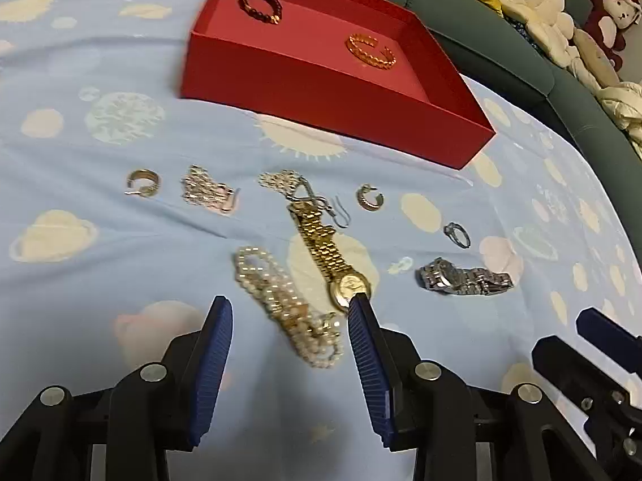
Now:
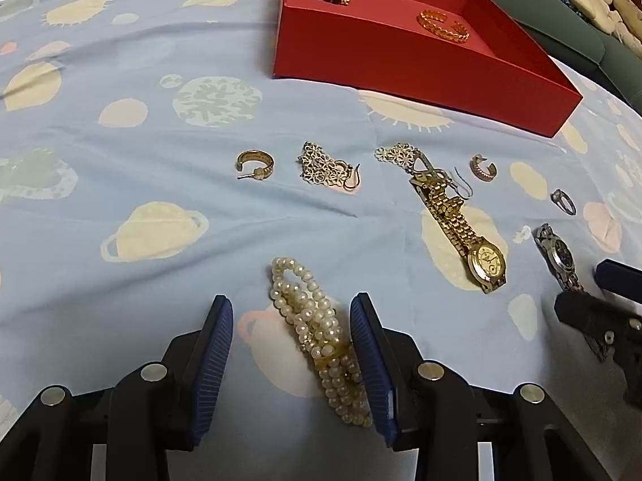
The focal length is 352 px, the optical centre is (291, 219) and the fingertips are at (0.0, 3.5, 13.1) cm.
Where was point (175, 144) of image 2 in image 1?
[80, 158]
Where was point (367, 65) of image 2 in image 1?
[272, 92]
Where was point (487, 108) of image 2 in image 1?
[392, 139]
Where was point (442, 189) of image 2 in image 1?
[316, 217]
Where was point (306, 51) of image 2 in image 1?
[214, 76]
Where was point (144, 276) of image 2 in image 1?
[41, 276]
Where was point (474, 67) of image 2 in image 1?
[382, 101]
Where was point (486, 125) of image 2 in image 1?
[386, 155]
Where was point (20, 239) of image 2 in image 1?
out of view
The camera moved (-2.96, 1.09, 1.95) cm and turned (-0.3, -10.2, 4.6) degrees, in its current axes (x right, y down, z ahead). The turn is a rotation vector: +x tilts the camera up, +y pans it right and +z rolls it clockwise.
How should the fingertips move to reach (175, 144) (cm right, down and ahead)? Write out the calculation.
In image 1: (80, 158)
Lens distortion: too large to triangulate
Estimated depth ≈ 16.6 cm
Right of the camera ≈ -5.8 cm
Down from the camera ≈ -3.7 cm
From the fingertips = (right, down, depth) - fingertips = (-5.8, -3.7, 16.6) - (0.0, 3.5, 13.1) = (-5.8, -7.2, 3.5) cm
Would the fingertips close on that exact spot? no
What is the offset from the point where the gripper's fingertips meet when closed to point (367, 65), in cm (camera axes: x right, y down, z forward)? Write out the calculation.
In image 1: (272, 92)
Lens distortion: too large to triangulate
Estimated depth ≈ 19.6 cm
Right of the camera ≈ 4.6 cm
Down from the camera ≈ -9.4 cm
From the fingertips = (right, down, depth) - fingertips = (4.6, -9.4, 19.6) - (0.0, 3.5, 13.1) = (4.6, -12.9, 6.5) cm
Would the fingertips close on that exact spot? no
